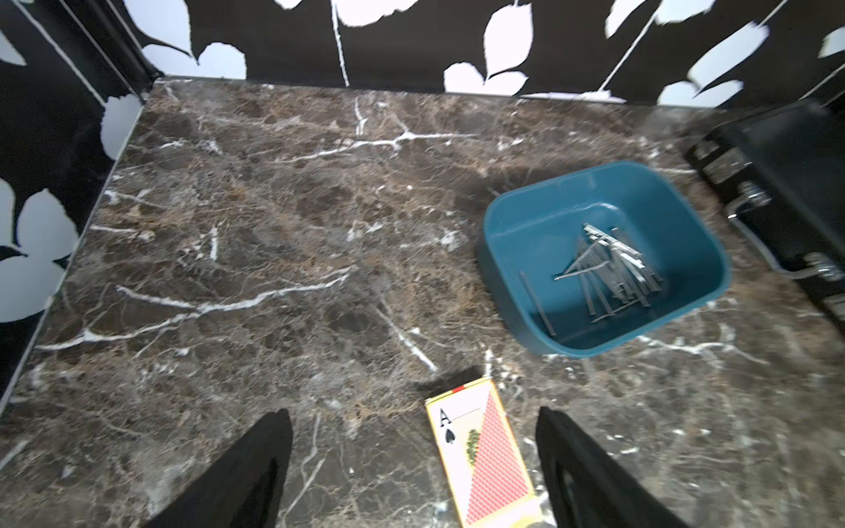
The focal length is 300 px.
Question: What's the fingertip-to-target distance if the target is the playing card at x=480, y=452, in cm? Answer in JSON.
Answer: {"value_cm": 19.6}

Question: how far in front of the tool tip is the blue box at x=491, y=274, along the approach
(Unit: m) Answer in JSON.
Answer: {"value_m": 0.198}

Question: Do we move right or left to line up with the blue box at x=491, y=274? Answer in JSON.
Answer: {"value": "right"}

